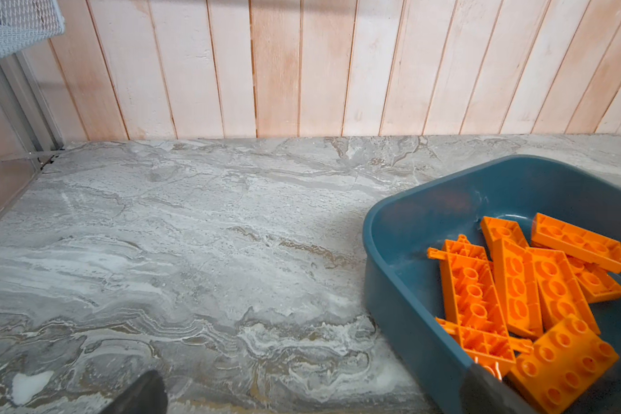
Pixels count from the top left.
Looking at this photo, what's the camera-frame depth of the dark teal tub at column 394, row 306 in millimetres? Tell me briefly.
Estimated at 178 mm.
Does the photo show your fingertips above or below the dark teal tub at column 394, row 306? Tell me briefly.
The fingertips appear below the dark teal tub at column 394, row 306 in the photo.
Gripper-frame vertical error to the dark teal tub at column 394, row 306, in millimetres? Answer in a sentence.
The up/down offset of the dark teal tub at column 394, row 306 from the tool axis, in the gripper's own frame, is 39 mm down.
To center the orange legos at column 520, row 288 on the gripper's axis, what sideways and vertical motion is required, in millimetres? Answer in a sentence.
To line the gripper up with the orange legos at column 520, row 288 in its own frame, it should move 161 mm right and 64 mm down.
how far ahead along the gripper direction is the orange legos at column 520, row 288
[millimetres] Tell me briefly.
117 mm from the fingertips.
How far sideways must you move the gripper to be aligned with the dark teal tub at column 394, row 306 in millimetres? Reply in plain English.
Roughly 51 mm right for the dark teal tub at column 394, row 306.
